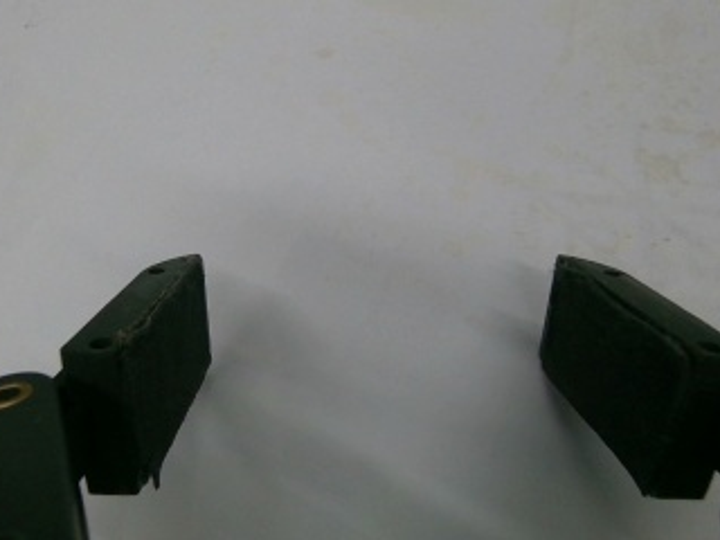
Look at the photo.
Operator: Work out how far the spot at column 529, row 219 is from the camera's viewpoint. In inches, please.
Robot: About 6.2 inches.
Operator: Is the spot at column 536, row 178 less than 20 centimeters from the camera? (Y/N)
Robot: Y.
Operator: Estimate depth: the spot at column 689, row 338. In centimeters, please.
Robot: About 7.5 centimeters.
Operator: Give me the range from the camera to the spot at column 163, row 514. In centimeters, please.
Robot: About 12.6 centimeters.
